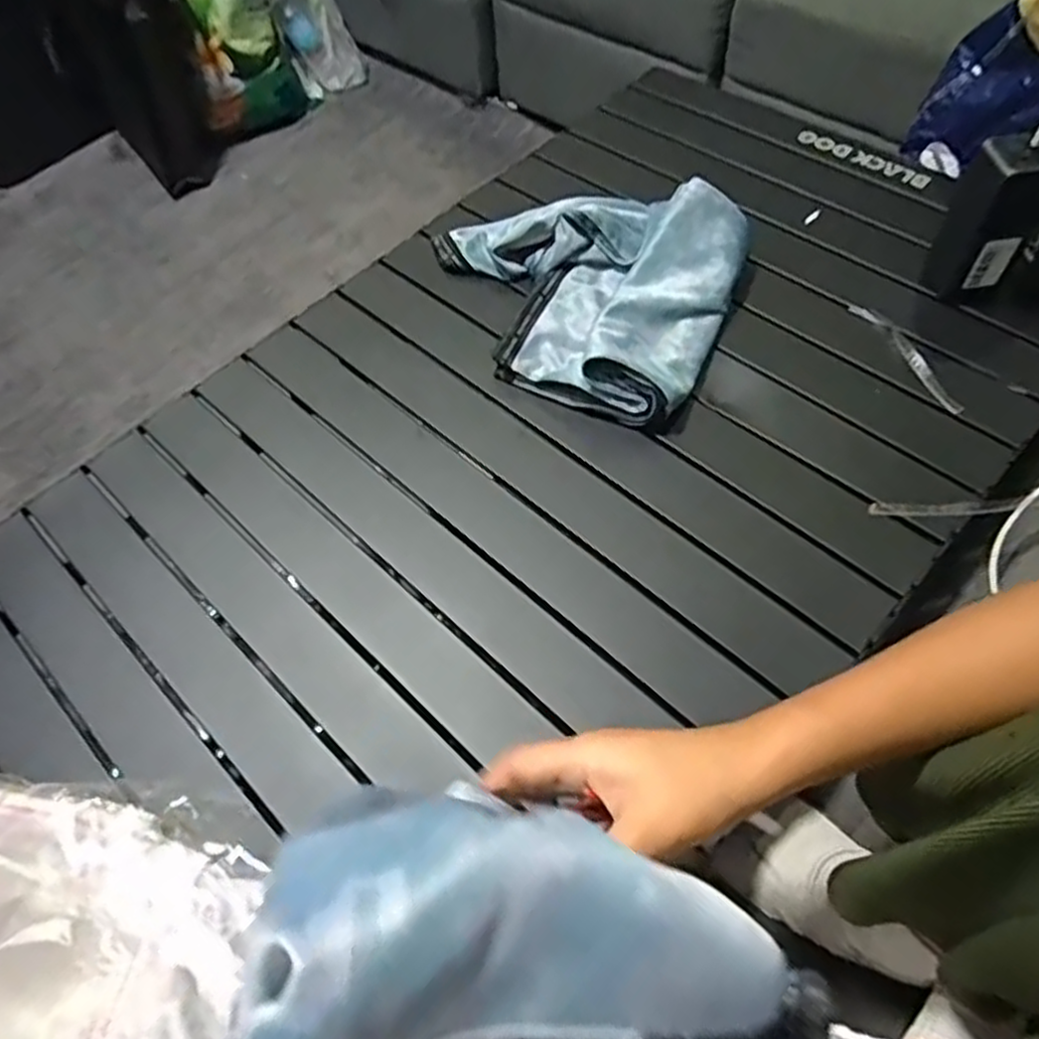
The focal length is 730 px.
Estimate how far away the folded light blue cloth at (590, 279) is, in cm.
68.7
